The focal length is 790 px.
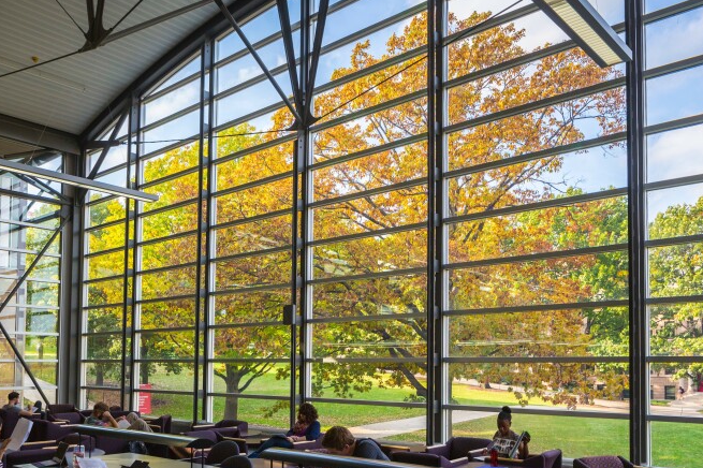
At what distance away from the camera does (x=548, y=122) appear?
996 cm

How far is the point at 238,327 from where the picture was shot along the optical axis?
1419 cm

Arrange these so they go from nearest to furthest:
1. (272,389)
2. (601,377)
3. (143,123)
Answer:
(601,377) → (272,389) → (143,123)

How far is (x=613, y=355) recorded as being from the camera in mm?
8936

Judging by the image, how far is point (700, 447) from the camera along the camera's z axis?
8.22m

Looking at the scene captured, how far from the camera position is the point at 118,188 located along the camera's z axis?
44.7 ft

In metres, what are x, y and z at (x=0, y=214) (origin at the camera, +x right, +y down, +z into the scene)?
(-7.90, -0.45, 17.95)

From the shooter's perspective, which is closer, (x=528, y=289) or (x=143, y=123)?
(x=528, y=289)

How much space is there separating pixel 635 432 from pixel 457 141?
4.52 m

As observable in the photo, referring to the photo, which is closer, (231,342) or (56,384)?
(231,342)

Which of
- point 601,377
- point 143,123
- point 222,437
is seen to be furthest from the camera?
point 143,123

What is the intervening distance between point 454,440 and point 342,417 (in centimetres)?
352

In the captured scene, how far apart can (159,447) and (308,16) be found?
7.20 metres

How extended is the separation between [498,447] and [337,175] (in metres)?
5.61

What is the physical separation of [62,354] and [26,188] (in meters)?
3.98

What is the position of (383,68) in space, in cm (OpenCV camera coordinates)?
(49, -252, 1199)

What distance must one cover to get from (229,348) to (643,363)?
8218mm

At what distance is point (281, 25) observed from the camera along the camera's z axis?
1341 cm

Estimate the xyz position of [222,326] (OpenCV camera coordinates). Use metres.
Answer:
(-2.34, 1.69, 14.46)

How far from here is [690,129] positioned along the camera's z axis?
854cm

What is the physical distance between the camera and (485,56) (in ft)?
35.1

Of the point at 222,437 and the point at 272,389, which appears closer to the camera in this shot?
the point at 222,437

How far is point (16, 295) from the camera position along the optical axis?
18147 mm
